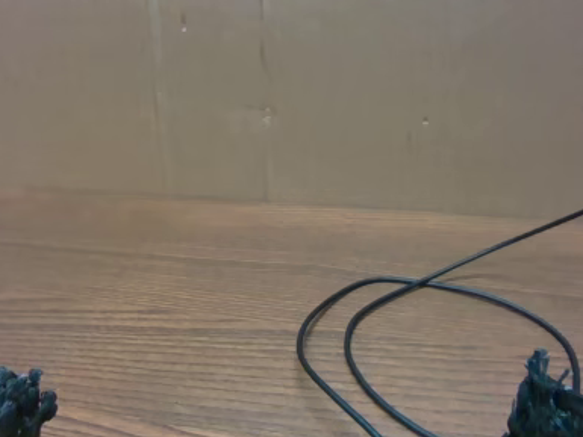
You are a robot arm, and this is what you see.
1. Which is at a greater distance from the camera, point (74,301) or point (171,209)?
point (171,209)
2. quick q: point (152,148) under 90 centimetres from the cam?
yes
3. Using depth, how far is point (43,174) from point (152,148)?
18.9 centimetres
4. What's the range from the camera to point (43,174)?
71.8 centimetres
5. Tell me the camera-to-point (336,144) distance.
61.1 centimetres
